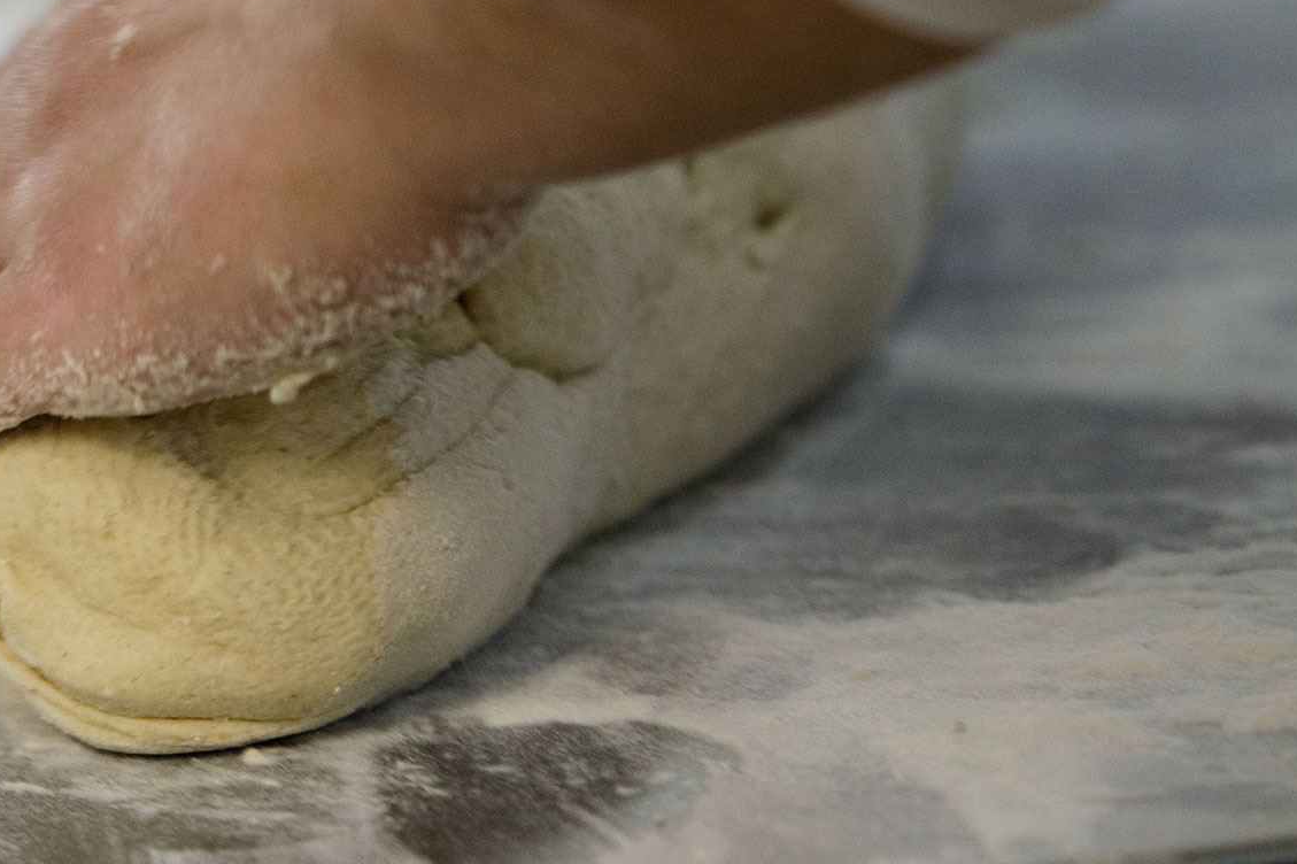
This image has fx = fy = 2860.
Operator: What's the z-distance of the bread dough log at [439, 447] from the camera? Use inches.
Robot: 21.1 inches.
